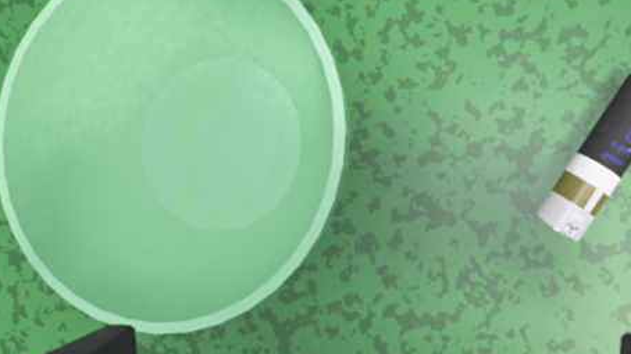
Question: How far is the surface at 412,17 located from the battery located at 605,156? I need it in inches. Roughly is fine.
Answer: about 3 inches

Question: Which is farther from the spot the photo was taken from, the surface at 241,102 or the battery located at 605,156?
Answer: the surface at 241,102

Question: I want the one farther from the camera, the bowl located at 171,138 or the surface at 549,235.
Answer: the bowl located at 171,138

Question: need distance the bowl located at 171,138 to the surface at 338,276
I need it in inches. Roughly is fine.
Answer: about 3 inches

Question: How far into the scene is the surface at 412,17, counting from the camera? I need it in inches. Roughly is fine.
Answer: about 8 inches

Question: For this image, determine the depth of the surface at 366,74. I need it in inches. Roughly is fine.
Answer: about 8 inches

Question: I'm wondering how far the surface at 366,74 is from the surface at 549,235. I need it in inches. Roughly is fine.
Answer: about 3 inches

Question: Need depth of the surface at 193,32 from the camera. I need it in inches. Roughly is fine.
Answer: about 8 inches

